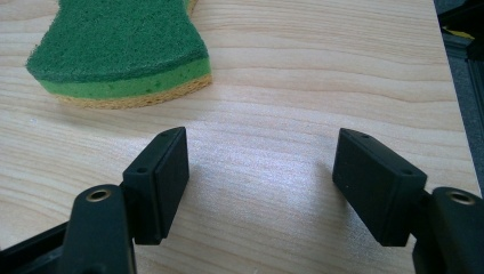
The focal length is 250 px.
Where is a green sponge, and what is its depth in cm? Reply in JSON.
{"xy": [119, 51], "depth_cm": 10.5}
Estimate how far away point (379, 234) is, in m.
0.071
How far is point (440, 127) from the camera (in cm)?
12.1
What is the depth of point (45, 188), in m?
0.105
